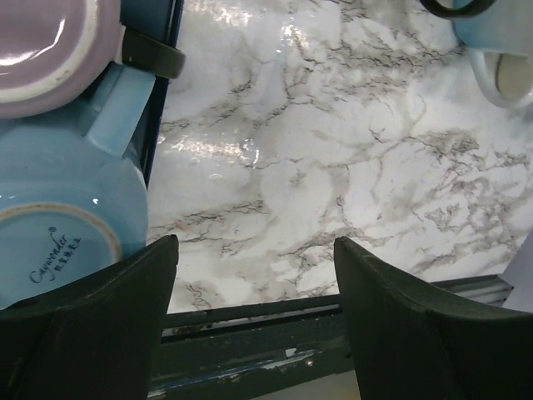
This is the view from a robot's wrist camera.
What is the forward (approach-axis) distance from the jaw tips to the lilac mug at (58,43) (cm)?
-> 2.4 cm
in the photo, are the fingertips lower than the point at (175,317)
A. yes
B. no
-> B. no
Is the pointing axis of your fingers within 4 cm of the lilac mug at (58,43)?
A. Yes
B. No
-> B. No
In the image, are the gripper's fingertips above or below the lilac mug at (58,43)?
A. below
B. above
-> A. below
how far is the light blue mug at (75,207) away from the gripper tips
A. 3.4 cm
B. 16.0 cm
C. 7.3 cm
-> C. 7.3 cm
